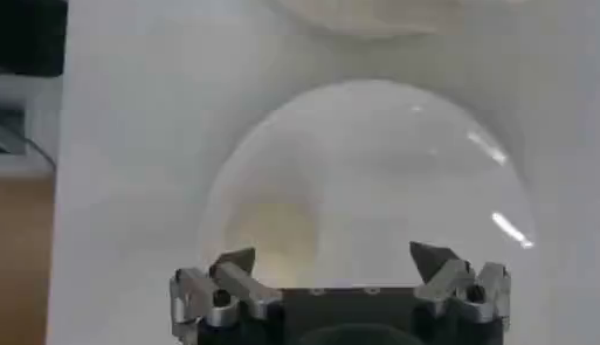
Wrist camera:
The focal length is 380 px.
[INFO] pixel <67, 158> distance from viewpoint: 344 mm
[INFO] camera range to pixel <100, 204>: 346 mm
[INFO] the plate at <409, 177> depth from viewpoint: 364 mm
[INFO] measured depth of the pale baozi at <273, 228>: 350 mm
[INFO] depth of pixel <369, 115>: 352 mm
[INFO] depth of pixel <379, 1>: 235 mm
